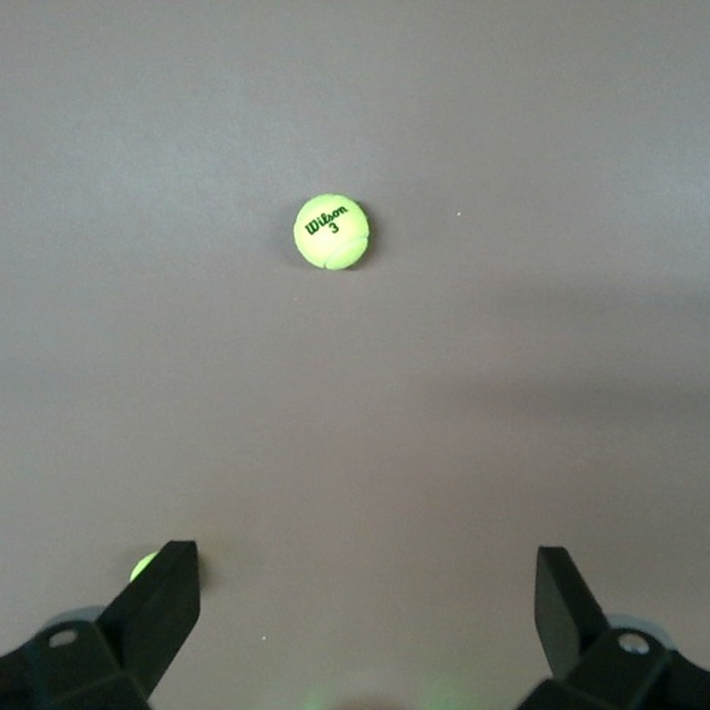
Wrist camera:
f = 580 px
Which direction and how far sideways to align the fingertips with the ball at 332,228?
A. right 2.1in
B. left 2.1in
B.
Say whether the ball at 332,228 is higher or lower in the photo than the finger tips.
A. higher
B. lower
A.
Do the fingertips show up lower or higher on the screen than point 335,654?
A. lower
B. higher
B.
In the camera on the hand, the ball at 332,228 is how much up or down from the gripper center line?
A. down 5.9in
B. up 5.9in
B.
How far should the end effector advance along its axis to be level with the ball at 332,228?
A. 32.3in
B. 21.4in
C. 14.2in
C.
